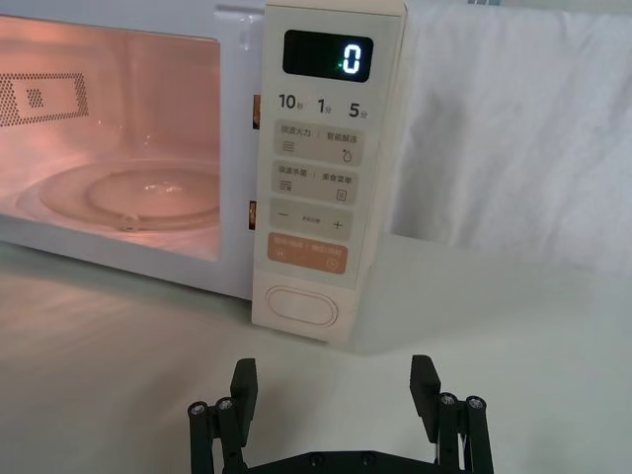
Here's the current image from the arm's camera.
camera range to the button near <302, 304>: 30.2 cm.
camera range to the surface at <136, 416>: 24.8 cm.
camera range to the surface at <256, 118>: 25.5 cm.
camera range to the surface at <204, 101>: 59.3 cm.
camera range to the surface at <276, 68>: 23.7 cm.
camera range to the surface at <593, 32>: 48.6 cm.
